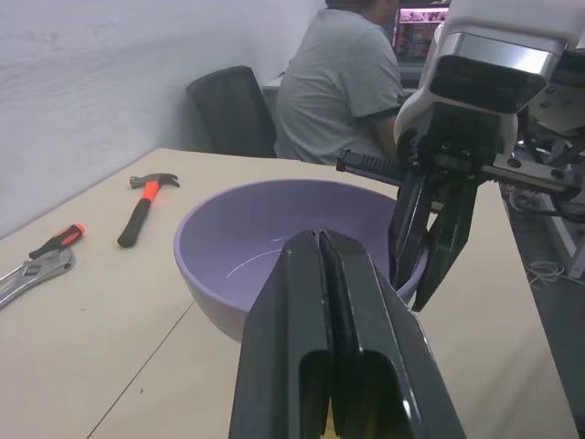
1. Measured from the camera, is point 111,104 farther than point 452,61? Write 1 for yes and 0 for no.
1
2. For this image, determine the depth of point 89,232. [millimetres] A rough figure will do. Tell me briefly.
558 millimetres.
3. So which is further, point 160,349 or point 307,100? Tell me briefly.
Farther: point 307,100
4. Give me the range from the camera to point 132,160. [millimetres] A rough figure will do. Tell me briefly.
Roughly 796 millimetres.
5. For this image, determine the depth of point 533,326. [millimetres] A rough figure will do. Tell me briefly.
362 millimetres, roughly.
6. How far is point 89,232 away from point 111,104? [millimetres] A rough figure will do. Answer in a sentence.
My estimate is 309 millimetres.
